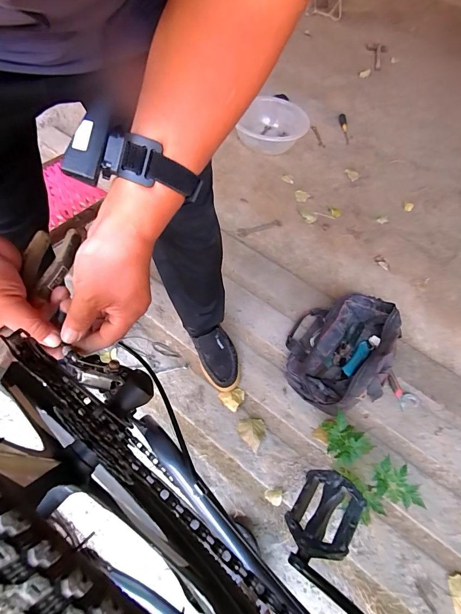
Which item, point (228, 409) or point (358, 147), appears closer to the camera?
point (228, 409)

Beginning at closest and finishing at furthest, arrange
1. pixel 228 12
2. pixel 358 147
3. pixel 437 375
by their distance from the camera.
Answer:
pixel 228 12 < pixel 437 375 < pixel 358 147

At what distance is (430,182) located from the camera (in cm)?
142.8

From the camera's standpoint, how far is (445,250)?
124.4 cm

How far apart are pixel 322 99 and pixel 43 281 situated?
1.946 m

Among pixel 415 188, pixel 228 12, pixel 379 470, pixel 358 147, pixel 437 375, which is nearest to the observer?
pixel 228 12

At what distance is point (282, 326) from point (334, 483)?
0.634 m

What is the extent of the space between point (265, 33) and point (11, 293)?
11.62 inches

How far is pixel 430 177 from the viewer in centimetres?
145.5

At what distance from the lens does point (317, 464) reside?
77.4 centimetres

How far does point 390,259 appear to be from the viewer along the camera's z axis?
1162 mm

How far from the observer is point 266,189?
1.334 metres

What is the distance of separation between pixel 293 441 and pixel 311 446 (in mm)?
44

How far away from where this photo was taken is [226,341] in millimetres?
891

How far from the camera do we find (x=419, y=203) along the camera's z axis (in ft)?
4.346

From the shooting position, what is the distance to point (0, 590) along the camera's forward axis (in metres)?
0.089

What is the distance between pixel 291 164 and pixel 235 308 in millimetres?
827

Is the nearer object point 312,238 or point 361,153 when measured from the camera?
point 312,238

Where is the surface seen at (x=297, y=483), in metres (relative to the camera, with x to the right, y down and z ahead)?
(0.153, 0.407, 0.766)

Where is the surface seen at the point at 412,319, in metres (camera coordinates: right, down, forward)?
(0.561, 0.039, 1.027)

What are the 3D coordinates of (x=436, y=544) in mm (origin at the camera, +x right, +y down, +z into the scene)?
(431, 498, 697)

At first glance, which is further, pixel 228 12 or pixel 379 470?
pixel 379 470

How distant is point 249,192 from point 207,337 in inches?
27.17
